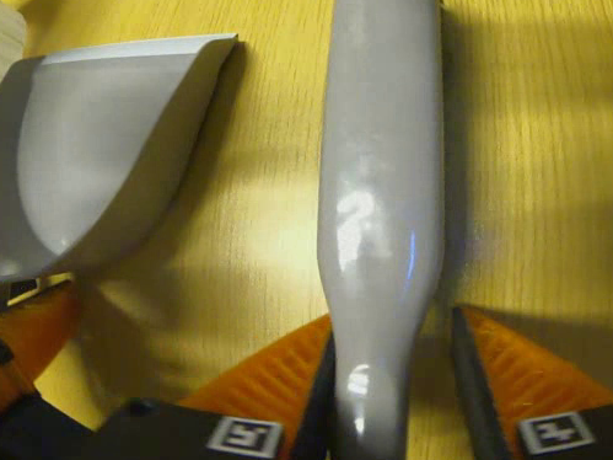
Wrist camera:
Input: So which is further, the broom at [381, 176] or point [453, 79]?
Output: Point [453, 79].
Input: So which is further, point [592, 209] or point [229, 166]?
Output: Point [229, 166].
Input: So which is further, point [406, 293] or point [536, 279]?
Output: Point [536, 279].
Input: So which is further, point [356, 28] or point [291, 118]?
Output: Point [291, 118].
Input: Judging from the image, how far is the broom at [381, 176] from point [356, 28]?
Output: Approx. 0.054 metres.
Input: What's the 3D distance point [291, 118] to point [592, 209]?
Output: Approx. 0.135 metres.
